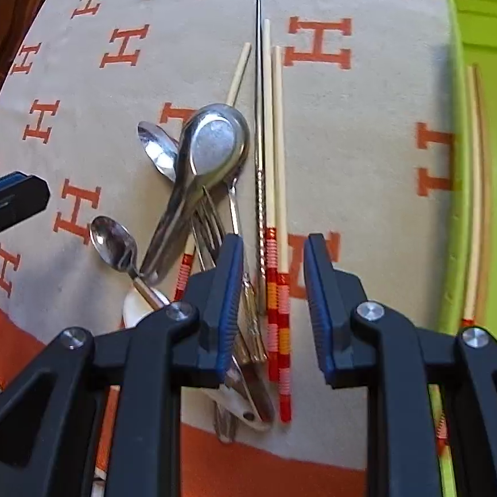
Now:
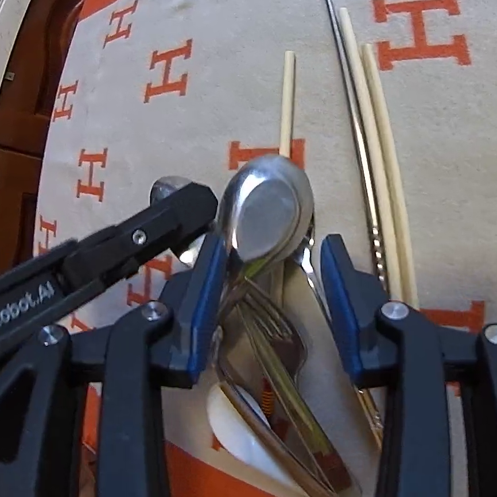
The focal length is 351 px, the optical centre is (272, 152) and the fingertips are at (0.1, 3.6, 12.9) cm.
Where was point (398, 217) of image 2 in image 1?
[277, 164]
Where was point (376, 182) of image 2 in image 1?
[265, 138]
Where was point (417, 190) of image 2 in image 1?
[294, 147]
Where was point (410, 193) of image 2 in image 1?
[289, 149]
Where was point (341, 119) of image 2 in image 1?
[249, 94]
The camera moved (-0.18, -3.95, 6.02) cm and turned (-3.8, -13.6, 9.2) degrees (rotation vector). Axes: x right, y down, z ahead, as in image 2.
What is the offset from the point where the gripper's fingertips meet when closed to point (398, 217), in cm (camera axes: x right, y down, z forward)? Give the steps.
Same point in image 1: (277, 164)
Lens distortion: small
Corrected for the turn = (277, 164) rotated by (3.8, 13.6, -9.2) degrees = (362, 133)
Disparity in y = 133 - 217 = -84 px
Pixels from centre = 133 - 152 = -19 px
Depth = (focal length · move down - pixels from centre · move ahead) / disparity = (351 · (-3.95) - (-19) · 6.02) / (-84) = (-1386.45 - (-114.38)) / (-84) = -1272.07 / (-84) = 15.1 cm
Right of the camera ≈ 5.8 cm
Down from the camera ≈ 3.0 cm
From the fingertips = (right, down, depth) - fingertips = (5.8, 3.0, 15.1) - (0.1, 3.6, 12.9) = (5.7, -0.6, 2.2) cm
Is that point where the fingertips would close? no
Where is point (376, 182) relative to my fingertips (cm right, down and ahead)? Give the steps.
Same point in image 1: (265, 138)
Lens distortion: small
Corrected for the turn = (265, 138) rotated by (3.8, 13.6, -9.2) degrees = (345, 108)
Disparity in y = 108 - 182 = -74 px
Pixels from centre = 108 - 152 = -44 px
Depth = (focal length · move down - pixels from centre · move ahead) / disparity = (351 · (-3.95) - (-44) · 6.02) / (-74) = (-1386.45 - (-264.88)) / (-74) = -1121.57 / (-74) = 15.2 cm
Right of the camera ≈ 4.7 cm
Down from the camera ≈ 1.3 cm
From the fingertips = (right, down, depth) - fingertips = (4.7, 1.3, 15.2) - (0.1, 3.6, 12.9) = (4.6, -2.3, 2.3) cm
Is that point where the fingertips would close? no
